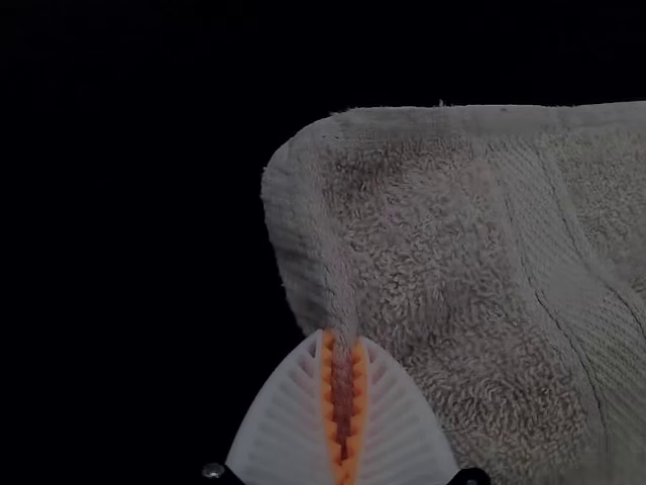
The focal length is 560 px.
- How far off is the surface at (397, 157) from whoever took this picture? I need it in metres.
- Around 0.214 m
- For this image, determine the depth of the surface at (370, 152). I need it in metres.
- Around 0.212 m
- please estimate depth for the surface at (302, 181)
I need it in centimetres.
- Around 20.1 cm
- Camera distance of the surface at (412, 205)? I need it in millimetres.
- Around 209 mm
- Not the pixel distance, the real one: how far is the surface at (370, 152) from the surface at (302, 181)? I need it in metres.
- Around 0.030 m
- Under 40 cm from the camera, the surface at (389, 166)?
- Yes
